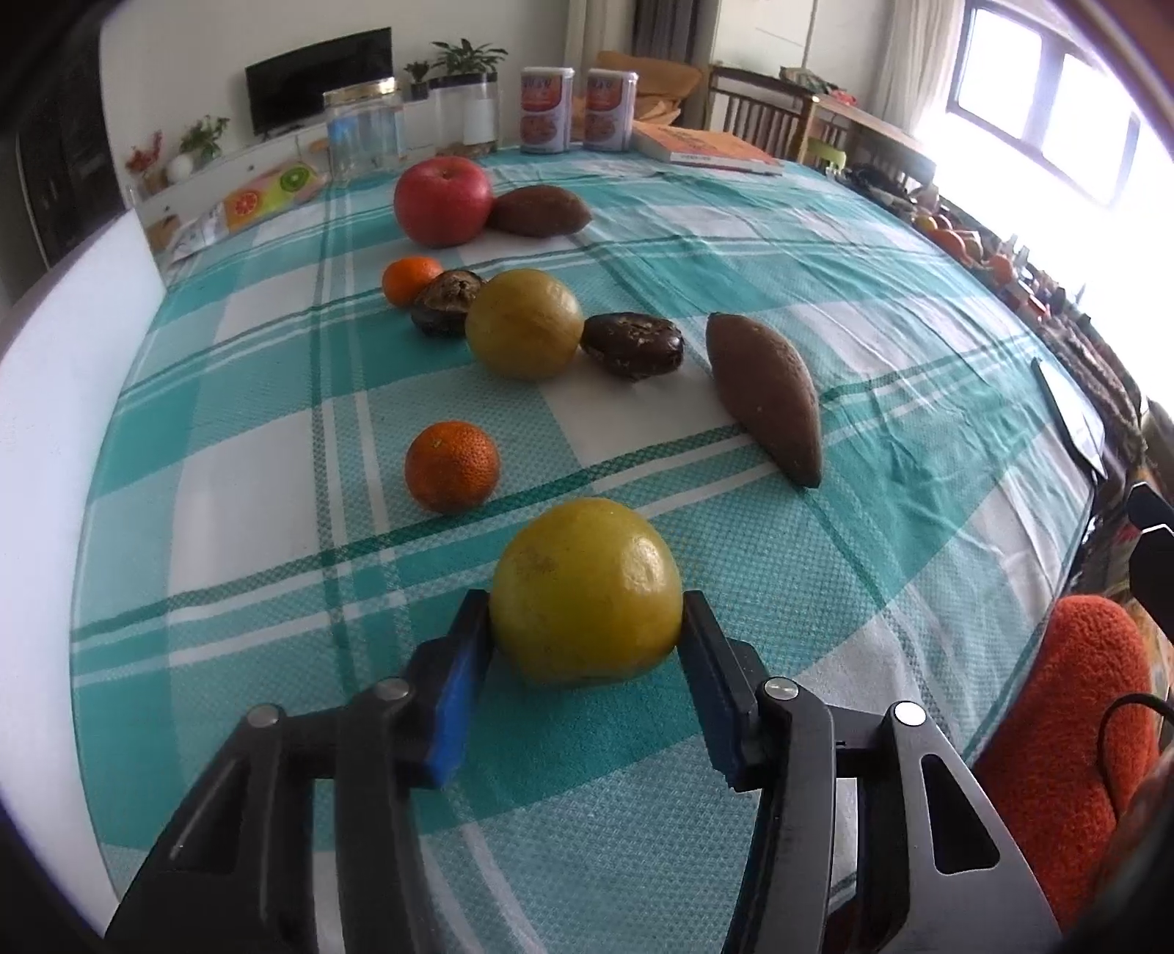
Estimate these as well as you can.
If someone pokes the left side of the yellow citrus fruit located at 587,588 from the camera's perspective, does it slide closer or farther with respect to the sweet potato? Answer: closer
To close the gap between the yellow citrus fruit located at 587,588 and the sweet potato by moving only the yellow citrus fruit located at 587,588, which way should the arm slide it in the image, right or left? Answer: right
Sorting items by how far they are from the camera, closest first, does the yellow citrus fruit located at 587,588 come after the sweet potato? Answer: no
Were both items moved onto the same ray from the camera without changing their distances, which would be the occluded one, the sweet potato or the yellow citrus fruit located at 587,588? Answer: the sweet potato
